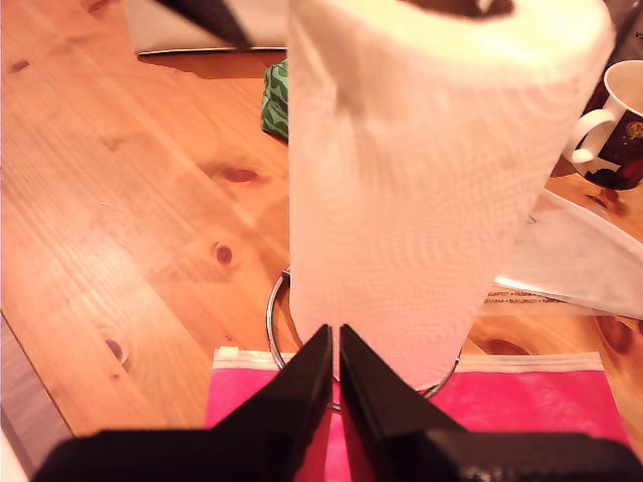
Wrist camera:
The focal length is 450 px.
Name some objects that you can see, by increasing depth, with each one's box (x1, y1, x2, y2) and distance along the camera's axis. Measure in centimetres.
- pink plastic bag: [206, 347, 629, 482], 29.3 cm
- metal paper towel holder: [266, 266, 462, 411], 33.3 cm
- black and white mug: [564, 60, 643, 190], 37.5 cm
- green patterned pouch: [261, 59, 288, 141], 41.0 cm

